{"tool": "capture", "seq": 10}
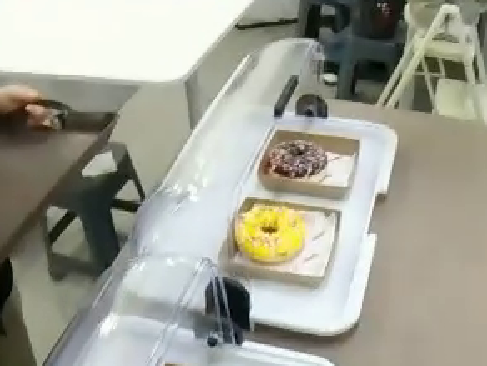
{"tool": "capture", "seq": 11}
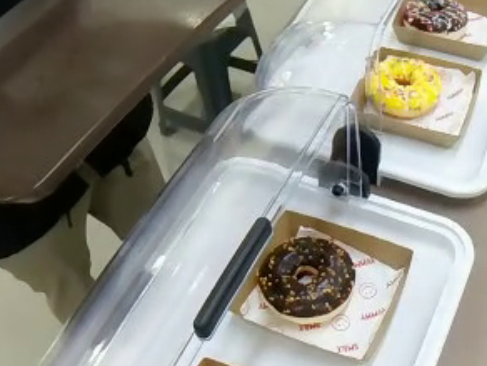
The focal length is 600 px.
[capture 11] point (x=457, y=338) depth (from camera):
0.56 metres.
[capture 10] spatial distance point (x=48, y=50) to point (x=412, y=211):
0.99 metres.
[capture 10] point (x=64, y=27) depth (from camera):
1.59 metres.
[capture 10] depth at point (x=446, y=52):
2.20 metres.
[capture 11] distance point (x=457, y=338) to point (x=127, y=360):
0.33 metres.
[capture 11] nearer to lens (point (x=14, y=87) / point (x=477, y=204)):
Point (x=14, y=87).
